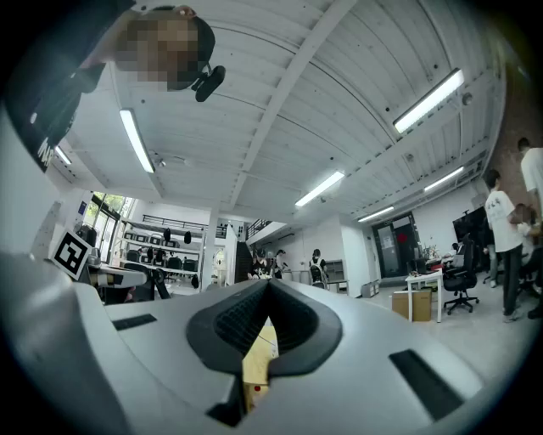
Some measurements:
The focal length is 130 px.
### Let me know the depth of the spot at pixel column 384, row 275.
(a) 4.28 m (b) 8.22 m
(a) 4.28 m

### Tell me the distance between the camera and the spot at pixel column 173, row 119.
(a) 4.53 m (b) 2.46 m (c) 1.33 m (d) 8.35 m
(c) 1.33 m

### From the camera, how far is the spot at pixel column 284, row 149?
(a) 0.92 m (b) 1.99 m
(b) 1.99 m

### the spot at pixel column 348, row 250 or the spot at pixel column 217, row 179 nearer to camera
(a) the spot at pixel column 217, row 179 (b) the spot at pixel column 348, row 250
(a) the spot at pixel column 217, row 179

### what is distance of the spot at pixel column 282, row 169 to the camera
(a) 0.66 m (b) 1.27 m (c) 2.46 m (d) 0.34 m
(c) 2.46 m

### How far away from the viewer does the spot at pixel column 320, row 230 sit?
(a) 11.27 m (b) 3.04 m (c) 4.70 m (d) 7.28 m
(c) 4.70 m

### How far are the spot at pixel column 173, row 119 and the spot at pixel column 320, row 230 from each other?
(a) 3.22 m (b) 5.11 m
(b) 5.11 m

